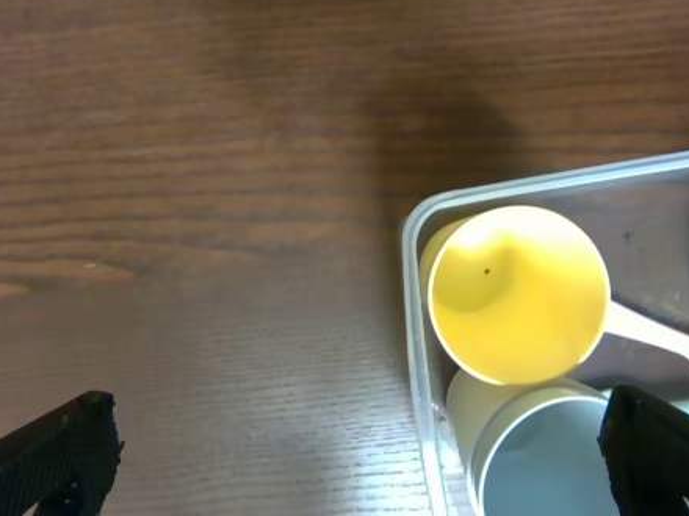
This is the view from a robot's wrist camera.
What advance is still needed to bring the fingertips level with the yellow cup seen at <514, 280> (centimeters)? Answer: 16.3 cm
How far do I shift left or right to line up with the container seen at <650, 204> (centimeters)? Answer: 18.0 cm to the right
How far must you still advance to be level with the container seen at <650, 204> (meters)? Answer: 0.208 m
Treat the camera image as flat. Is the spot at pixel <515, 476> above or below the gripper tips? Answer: below
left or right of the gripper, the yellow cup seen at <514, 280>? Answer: right
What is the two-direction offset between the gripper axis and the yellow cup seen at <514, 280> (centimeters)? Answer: 8.9 cm to the right, 6.9 cm down
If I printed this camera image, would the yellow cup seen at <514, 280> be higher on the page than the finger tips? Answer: yes
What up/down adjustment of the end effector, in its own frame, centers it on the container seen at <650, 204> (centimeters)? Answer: 4.4 cm down
